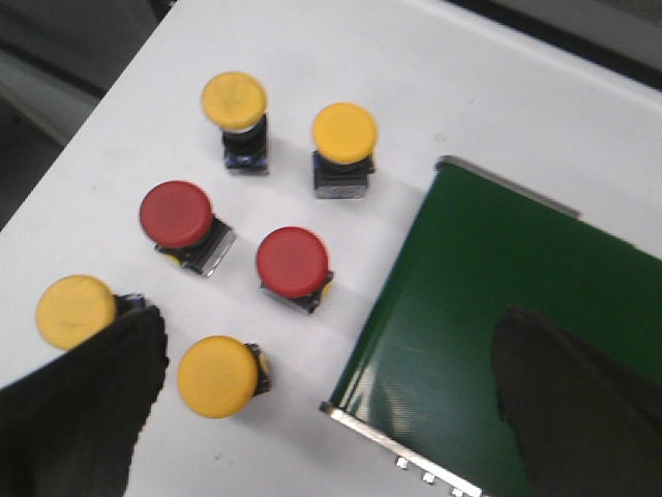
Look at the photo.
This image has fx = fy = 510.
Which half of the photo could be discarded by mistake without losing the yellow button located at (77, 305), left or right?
right
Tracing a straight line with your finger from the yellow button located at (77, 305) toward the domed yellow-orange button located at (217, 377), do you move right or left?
right
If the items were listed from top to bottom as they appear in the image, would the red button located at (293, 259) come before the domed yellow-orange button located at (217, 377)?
yes
